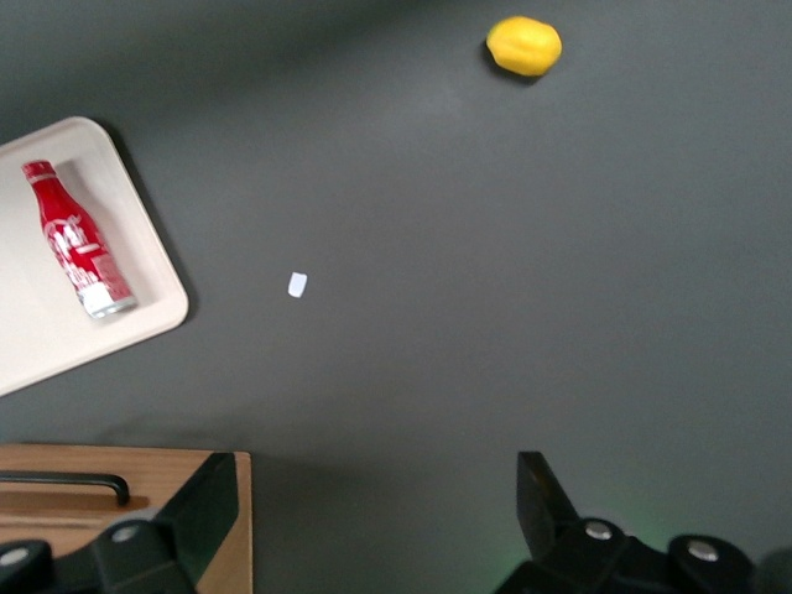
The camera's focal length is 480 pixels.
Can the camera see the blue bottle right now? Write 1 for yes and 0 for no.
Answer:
0
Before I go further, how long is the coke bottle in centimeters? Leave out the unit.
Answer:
19.3
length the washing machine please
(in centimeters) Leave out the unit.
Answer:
Not visible
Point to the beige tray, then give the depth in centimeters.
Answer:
x=38, y=334, 60.1 cm
